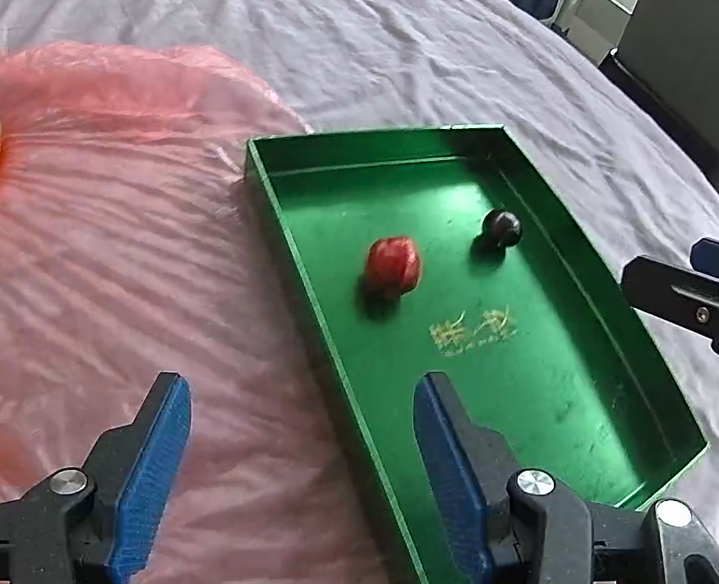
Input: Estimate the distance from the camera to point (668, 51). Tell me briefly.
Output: The camera is separated from point (668, 51) by 85.3 cm.
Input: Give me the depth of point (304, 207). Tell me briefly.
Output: The range from the camera to point (304, 207) is 33.2 cm.
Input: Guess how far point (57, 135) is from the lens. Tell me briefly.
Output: In camera coordinates, point (57, 135) has a depth of 31.0 cm.
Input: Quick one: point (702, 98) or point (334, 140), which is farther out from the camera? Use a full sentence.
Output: In terms of distance to the camera, between point (334, 140) and point (702, 98) the larger belongs to point (702, 98).
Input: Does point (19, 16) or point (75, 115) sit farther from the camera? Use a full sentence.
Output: As for point (19, 16) and point (75, 115), the farther away is point (19, 16).
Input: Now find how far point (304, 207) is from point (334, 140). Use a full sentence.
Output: The direct distance between point (334, 140) and point (304, 207) works out to 5.4 cm.
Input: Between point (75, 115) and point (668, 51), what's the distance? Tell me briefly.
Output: The distance separating point (75, 115) and point (668, 51) is roughly 111.2 cm.
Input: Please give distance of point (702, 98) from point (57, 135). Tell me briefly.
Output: Point (702, 98) and point (57, 135) sit about 113.4 cm from each other.
